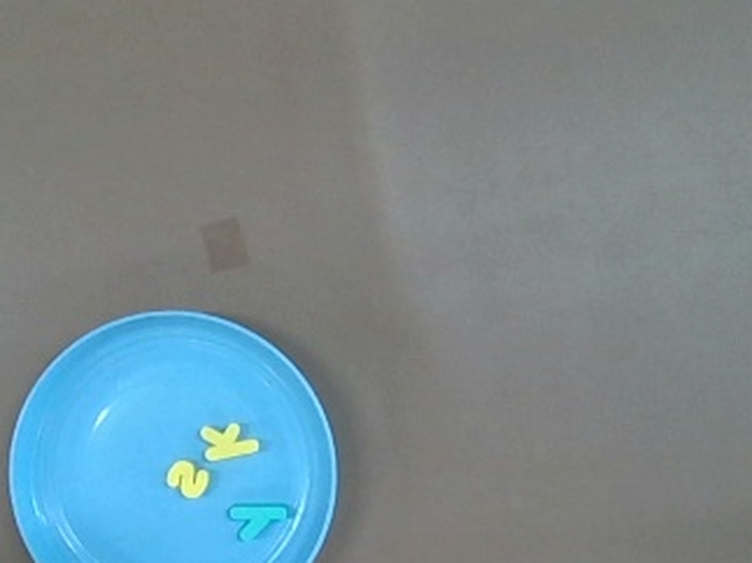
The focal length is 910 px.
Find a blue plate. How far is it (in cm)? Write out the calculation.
Location: (161, 550)
Edges: (10, 475), (336, 475)
Apparent size = 336 - 10 = 326 px
Physical size ≈ 19.6 cm
Depth = focal length × physical size / apparent size = 910 × 19.6 / 326 = 54.7 cm
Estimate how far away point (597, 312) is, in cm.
54.9
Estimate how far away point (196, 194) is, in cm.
55.8
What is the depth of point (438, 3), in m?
0.546
